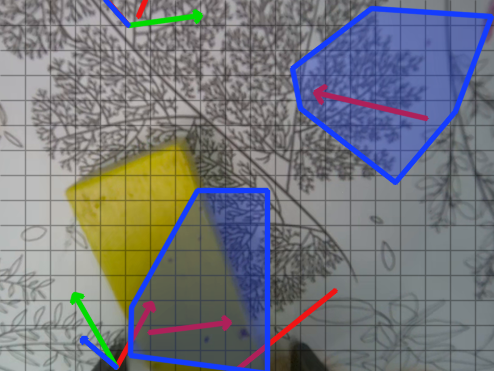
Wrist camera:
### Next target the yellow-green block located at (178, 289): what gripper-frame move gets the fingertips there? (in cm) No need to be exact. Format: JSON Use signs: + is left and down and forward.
{"left_cm": 1, "down_cm": -3, "forward_cm": -1}

